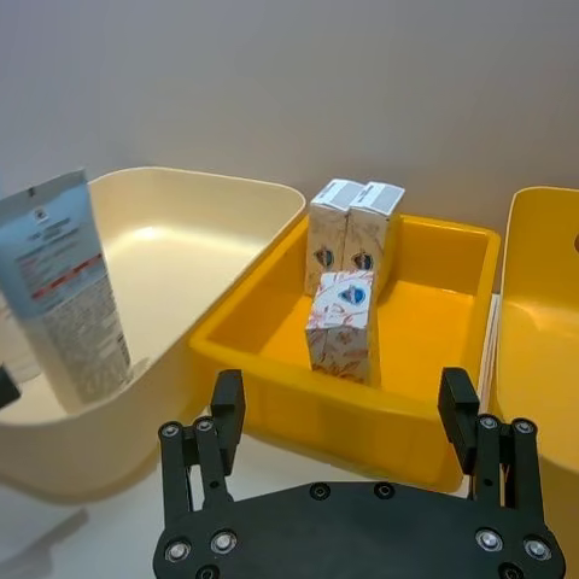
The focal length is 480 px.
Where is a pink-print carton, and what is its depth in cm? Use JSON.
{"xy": [341, 332], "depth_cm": 26.7}
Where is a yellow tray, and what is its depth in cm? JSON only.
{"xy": [385, 428], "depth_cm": 27.7}
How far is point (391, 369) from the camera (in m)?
0.39
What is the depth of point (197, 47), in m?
0.46
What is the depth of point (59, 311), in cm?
26.9
